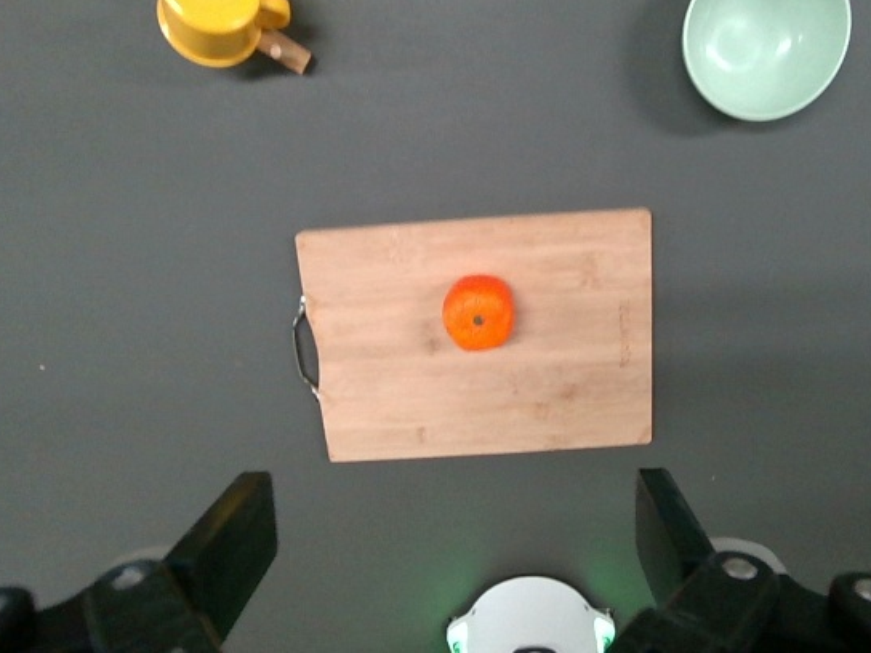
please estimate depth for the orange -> 53.5 cm.
